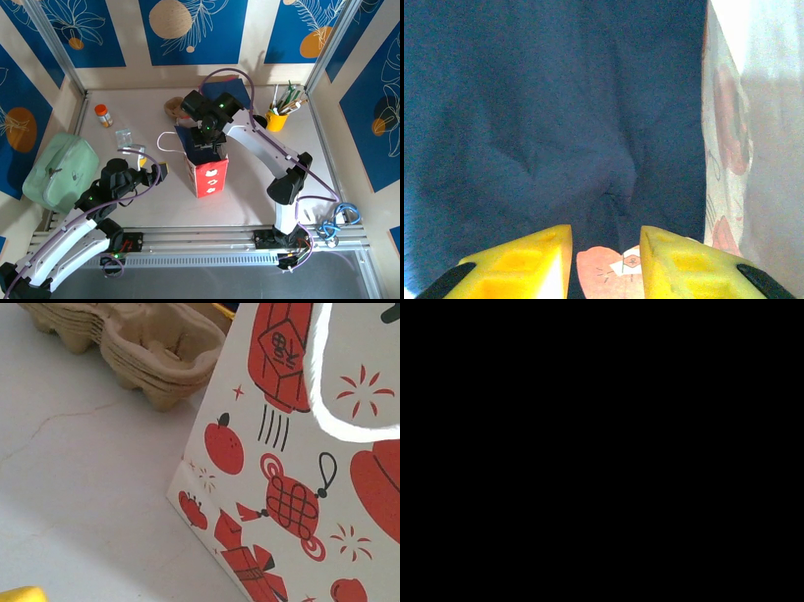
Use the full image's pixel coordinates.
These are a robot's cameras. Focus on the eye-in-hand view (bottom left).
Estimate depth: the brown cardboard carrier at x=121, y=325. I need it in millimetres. 362 millimetres
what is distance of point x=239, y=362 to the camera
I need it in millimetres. 205 millimetres
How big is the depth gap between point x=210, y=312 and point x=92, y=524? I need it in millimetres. 148 millimetres
